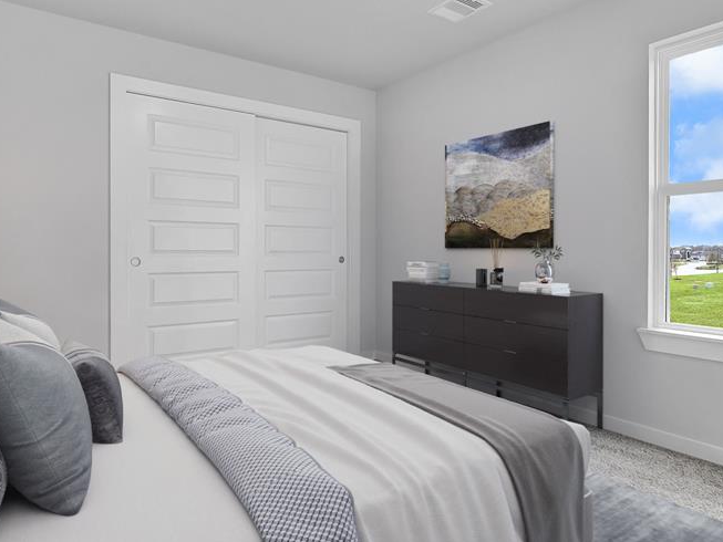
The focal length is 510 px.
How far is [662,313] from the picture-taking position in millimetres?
2968

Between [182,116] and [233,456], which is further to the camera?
[182,116]

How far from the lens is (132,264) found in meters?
3.71

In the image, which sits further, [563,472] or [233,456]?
[563,472]

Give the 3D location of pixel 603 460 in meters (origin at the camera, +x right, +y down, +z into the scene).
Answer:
(1.26, 0.99, 2.67)

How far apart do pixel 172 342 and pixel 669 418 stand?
334 centimetres

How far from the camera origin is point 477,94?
3.96 metres

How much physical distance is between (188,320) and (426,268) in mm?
1913

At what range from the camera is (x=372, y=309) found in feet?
16.5

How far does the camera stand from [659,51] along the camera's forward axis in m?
2.94

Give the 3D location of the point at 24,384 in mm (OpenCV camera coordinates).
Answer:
(-692, 233, 1046)

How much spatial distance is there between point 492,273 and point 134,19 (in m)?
3.02

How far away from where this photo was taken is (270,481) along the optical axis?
111 centimetres

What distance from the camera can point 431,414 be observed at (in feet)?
5.40

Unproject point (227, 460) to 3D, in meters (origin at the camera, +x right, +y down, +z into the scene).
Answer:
(-0.32, 0.45, 1.22)

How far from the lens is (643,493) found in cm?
229

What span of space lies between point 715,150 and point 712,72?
16.8 inches

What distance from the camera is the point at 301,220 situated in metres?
4.56

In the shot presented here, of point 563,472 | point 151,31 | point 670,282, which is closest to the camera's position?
point 563,472

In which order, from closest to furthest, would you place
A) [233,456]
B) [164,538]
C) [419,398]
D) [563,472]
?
1. [164,538]
2. [233,456]
3. [563,472]
4. [419,398]

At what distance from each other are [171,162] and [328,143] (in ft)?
4.76

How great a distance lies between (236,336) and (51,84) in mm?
2227
